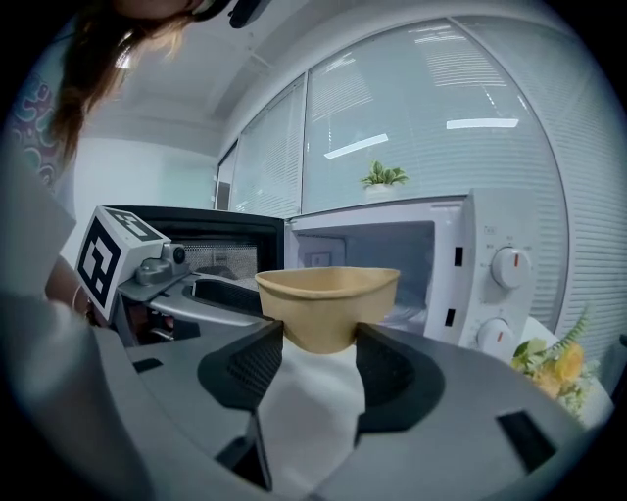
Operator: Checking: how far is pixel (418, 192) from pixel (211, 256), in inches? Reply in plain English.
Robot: The distance separating pixel (418, 192) and pixel (211, 256) is roughly 23 inches.
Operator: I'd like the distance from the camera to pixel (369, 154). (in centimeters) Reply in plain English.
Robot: Pixel (369, 154) is at a depth of 51 centimeters.
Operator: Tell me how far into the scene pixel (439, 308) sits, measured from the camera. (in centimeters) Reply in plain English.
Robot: From the viewpoint of this photo, pixel (439, 308) is 15 centimeters away.
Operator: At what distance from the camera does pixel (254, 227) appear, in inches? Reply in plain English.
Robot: Relative to the camera, pixel (254, 227) sits at a depth of 11 inches.
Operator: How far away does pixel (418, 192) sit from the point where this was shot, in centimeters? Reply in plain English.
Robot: The z-distance from the camera to pixel (418, 192) is 41 centimeters.
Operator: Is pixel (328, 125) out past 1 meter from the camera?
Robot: No
